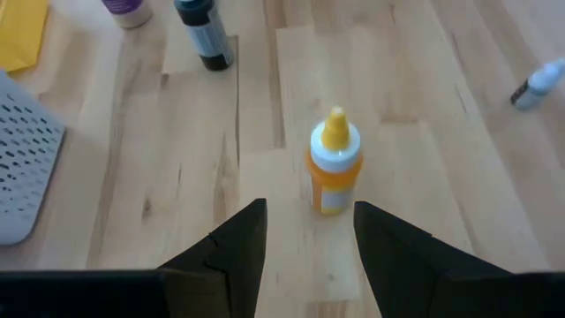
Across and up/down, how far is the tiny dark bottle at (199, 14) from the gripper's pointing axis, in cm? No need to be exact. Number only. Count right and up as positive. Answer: -9, 9
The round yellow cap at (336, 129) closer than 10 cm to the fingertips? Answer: yes
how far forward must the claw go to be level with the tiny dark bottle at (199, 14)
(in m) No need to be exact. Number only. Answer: 0.18
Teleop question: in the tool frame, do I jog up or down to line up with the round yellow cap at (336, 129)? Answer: up
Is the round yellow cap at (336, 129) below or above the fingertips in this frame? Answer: above
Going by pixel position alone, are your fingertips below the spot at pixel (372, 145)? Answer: yes
